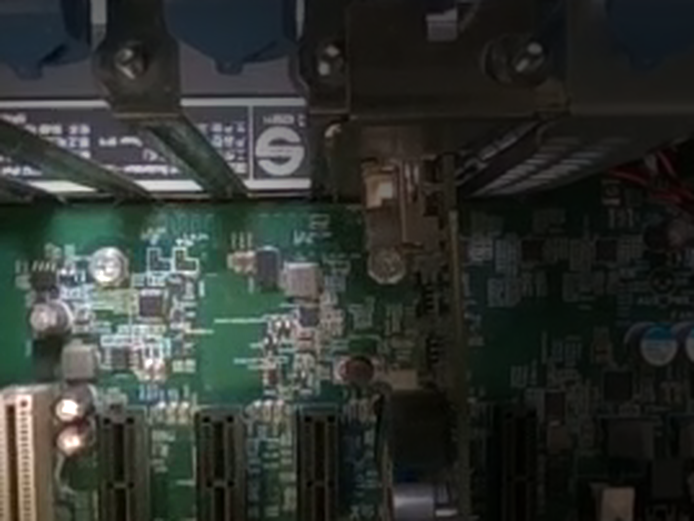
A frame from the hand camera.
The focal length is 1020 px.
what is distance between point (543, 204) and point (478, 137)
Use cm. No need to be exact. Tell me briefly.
The estimated distance from point (478, 137) to point (543, 204) is 10 centimetres.
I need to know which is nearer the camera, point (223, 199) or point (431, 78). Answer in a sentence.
For point (223, 199) versus point (431, 78), closer to the camera is point (431, 78).
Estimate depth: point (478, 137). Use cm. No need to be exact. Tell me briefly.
The camera's distance to point (478, 137) comes out to 12 centimetres.
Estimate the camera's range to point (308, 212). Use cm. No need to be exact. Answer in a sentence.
From the viewpoint of this photo, point (308, 212) is 22 centimetres away.
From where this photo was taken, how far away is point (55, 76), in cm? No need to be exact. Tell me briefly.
Point (55, 76) appears at a camera distance of 10 centimetres.
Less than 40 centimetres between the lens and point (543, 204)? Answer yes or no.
Yes.
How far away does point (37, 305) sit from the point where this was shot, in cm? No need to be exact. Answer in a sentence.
The estimated depth of point (37, 305) from the camera is 21 centimetres.
